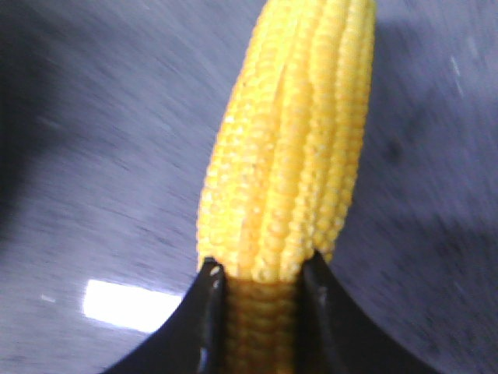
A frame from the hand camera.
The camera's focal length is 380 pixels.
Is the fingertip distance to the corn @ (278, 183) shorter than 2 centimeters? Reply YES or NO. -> NO
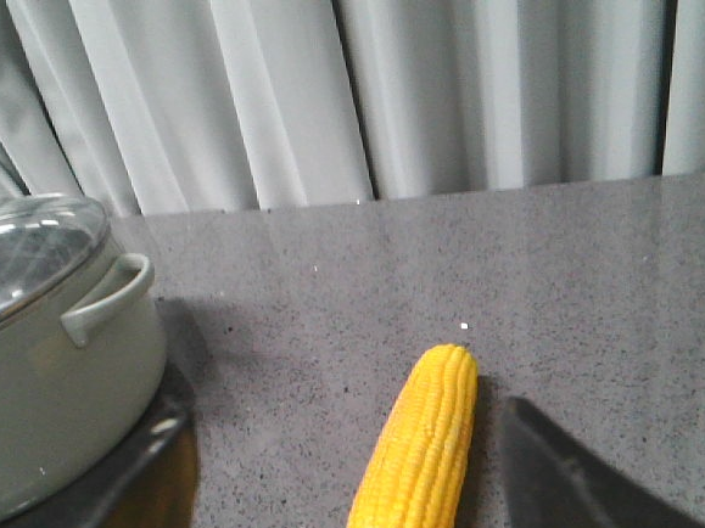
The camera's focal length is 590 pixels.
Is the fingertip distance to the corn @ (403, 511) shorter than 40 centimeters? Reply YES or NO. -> YES
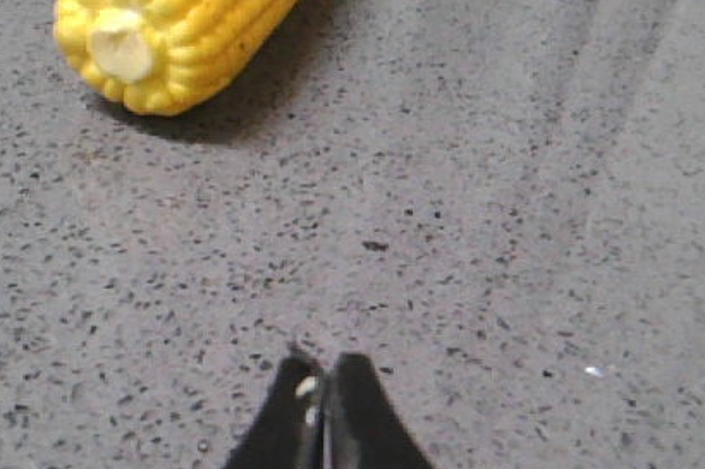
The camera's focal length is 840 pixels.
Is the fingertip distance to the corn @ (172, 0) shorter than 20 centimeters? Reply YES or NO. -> YES
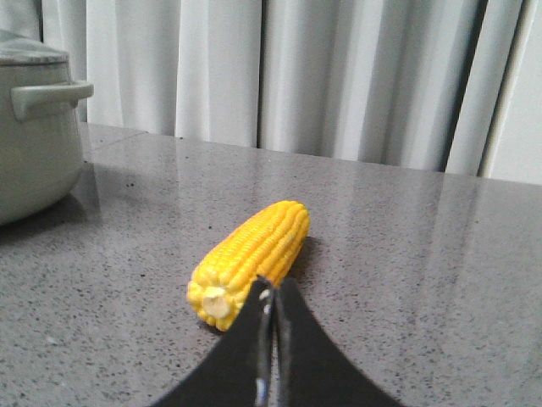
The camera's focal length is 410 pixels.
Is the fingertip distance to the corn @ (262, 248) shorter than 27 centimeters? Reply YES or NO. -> YES
